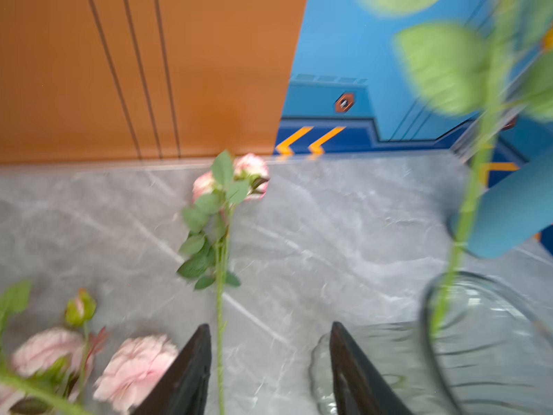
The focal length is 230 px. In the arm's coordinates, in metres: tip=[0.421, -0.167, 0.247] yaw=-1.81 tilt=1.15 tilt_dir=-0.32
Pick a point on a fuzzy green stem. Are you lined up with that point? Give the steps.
Fuzzy green stem: pixel (7, 378)
Where the gripper would land, going straight down: (231, 382)
Offset right in the picture ~ -0.201 m
Offset up in the picture ~ -0.001 m
Picture right, in the arm's axes = (cos(yaw), sin(yaw)) = (cos(-1.81), sin(-1.81)) = (-0.237, -0.972)
Picture up, in the arm's axes = (-sin(yaw), cos(yaw)) = (0.972, -0.237)
Move = offset right * picture right + offset up * picture up = -0.201 * (-0.237, -0.972) + (-0.001) * (0.972, -0.237) = (0.047, 0.196) m
New position = tip + move = (0.421, -0.167) + (0.047, 0.196) = (0.468, 0.029) m
Distance to move = sqrt(0.047**2 + 0.196**2) = 0.202 m
Lined up (within 0.02 m)? 0.202 >= 0.02, so no
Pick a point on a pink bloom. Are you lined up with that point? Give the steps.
Pink bloom: pixel (138, 365)
Where the gripper would land, going straight down: (231, 382)
Offset right in the picture ~ -0.095 m
Offset up in the picture ~ 0.010 m
Picture right, in the arm's axes = (cos(yaw), sin(yaw)) = (cos(-1.81), sin(-1.81)) = (-0.237, -0.972)
Picture up, in the arm's axes = (-sin(yaw), cos(yaw)) = (0.972, -0.237)
Move = offset right * picture right + offset up * picture up = -0.095 * (-0.237, -0.972) + 0.010 * (0.972, -0.237) = (0.032, 0.090) m
New position = tip + move = (0.421, -0.167) + (0.032, 0.090) = (0.453, -0.077) m
Distance to move = sqrt(0.032**2 + 0.090**2) = 0.096 m
Lined up (within 0.02 m)? 0.096 >= 0.02, so no
